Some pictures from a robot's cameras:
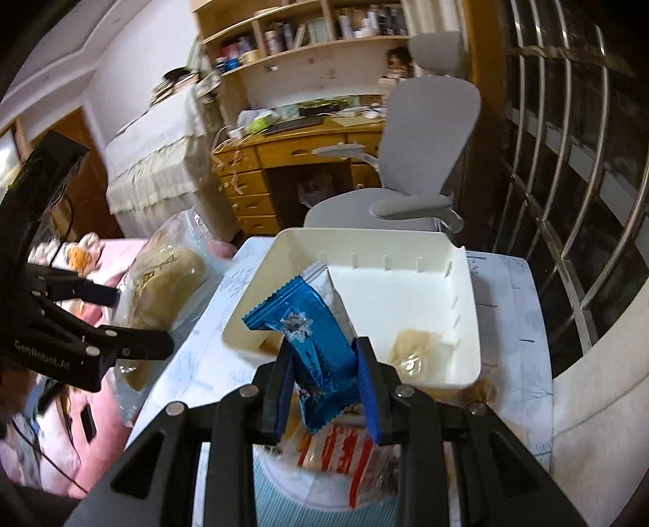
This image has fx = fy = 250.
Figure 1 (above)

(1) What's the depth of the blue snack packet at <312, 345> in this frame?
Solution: 10.4 cm
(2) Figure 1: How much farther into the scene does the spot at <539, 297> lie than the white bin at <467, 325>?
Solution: 11.1 cm
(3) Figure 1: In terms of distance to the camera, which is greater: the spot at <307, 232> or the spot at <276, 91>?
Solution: the spot at <276, 91>
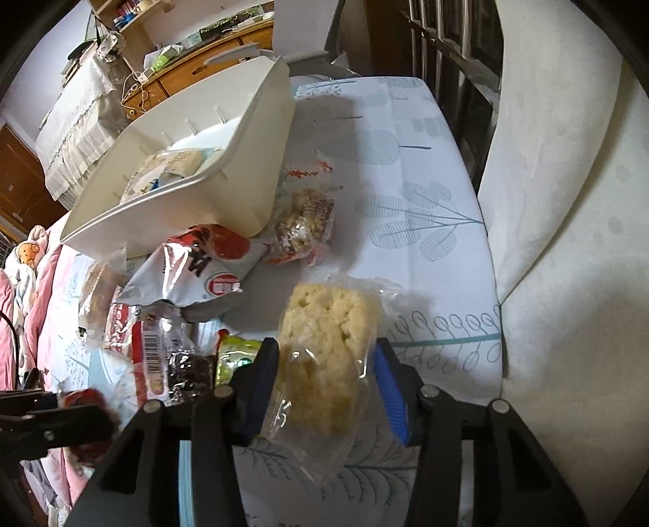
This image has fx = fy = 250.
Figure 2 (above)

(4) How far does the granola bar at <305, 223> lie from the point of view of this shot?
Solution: 17.6 cm
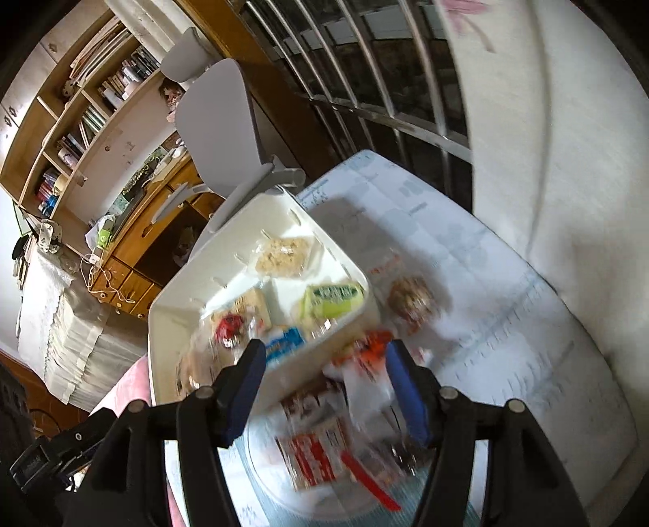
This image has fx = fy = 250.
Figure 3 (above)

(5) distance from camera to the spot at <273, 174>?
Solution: 60.4 cm
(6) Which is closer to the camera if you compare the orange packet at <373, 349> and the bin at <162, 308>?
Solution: the orange packet
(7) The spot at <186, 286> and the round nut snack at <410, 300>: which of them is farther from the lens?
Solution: the spot at <186, 286>
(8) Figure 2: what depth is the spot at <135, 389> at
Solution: 14.3 cm
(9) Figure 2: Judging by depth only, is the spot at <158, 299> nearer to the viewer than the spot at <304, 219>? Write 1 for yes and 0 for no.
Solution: 1
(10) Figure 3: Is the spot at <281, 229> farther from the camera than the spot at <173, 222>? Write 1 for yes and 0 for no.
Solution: 0
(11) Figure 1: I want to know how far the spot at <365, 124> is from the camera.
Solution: 98.9 cm
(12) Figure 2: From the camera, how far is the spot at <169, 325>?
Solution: 16.3 cm
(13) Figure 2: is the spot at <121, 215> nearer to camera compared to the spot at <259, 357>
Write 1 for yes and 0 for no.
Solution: 0
